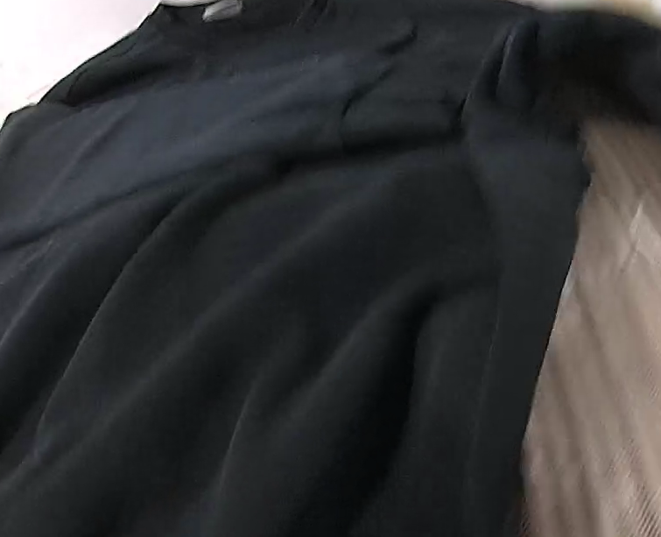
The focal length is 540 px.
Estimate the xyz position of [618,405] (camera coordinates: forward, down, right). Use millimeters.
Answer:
(140, 38, 85)

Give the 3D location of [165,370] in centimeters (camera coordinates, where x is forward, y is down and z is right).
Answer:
(16.3, 2.9, -5.2)

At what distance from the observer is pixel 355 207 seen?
0.202 meters

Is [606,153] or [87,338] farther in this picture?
[606,153]

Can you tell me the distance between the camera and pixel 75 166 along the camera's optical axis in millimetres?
372

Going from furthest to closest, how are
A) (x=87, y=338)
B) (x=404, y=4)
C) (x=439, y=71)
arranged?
(x=404, y=4) → (x=439, y=71) → (x=87, y=338)

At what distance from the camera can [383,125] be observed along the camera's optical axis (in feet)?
0.887

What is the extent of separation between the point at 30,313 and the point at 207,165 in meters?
0.117

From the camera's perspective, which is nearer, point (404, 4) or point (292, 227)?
point (292, 227)

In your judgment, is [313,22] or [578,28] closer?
[578,28]

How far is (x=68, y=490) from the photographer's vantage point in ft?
0.459

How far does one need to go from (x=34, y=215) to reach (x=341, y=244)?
252mm

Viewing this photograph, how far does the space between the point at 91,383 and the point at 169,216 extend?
0.085 metres

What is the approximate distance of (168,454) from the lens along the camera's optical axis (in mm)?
146

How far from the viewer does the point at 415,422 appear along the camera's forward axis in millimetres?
137

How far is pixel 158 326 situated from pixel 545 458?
13.8 cm

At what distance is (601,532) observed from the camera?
0.113m

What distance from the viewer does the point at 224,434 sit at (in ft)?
0.487

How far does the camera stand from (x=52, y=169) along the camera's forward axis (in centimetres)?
38.5

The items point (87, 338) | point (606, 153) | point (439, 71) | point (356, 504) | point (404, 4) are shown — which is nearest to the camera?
point (356, 504)

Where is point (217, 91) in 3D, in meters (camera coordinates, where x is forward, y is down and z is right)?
(0.403, -0.140, -0.092)
